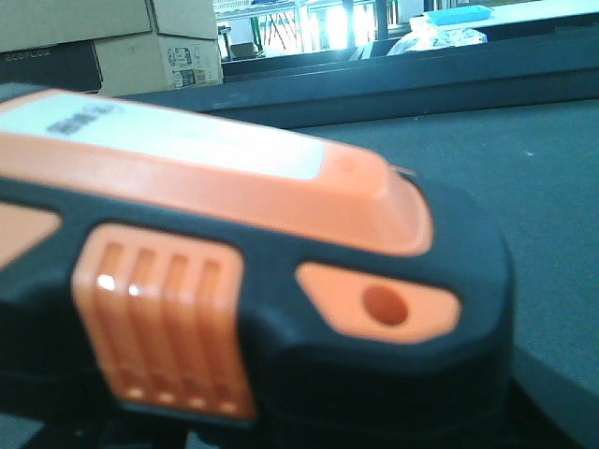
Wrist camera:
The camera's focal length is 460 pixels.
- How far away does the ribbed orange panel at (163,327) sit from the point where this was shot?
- The camera is 0.062 meters from the ribbed orange panel at (163,327).
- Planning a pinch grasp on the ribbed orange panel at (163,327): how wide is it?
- Close to 0.021 meters.
